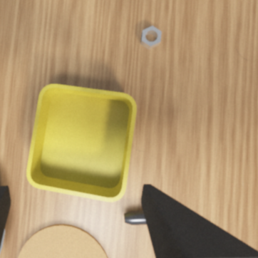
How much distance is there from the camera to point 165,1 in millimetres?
246

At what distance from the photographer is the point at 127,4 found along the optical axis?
0.24m

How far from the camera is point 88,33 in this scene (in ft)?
0.78

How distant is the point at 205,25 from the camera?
0.25 metres

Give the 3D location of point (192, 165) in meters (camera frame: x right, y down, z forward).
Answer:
(0.062, 0.036, 0.251)

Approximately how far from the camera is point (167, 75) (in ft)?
0.81

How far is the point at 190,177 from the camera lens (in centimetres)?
25.1

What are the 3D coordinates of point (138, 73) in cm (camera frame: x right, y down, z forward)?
(0.9, -6.1, 24.4)

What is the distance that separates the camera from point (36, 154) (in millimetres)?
212

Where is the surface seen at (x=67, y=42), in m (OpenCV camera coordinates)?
(-0.069, -0.098, 0.236)

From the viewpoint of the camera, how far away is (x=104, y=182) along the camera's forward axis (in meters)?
0.24

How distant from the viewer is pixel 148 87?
24.6 cm
